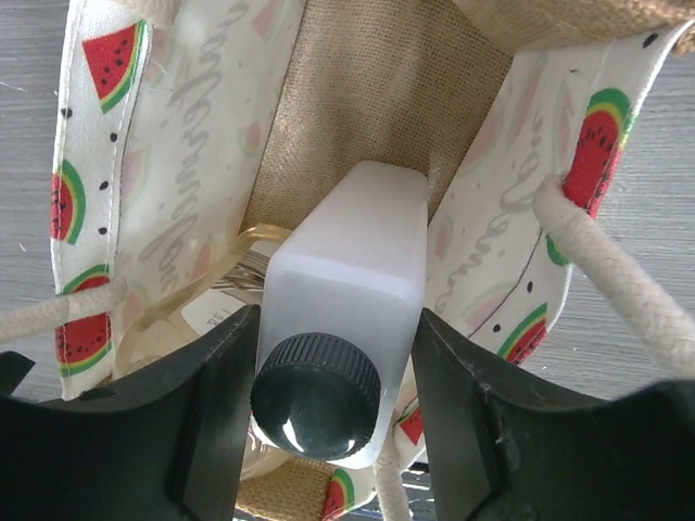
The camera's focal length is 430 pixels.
Relative to where the hand is now, is the canvas bag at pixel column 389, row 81 left or right? Reply in plain English.
To grasp the canvas bag, the jaws have to slide right.
What is the forward (approach-axis) distance from the jaw tips to the canvas bag? Reply in plain English.
To be level with the canvas bag, the gripper must still advance 15.2 centimeters.
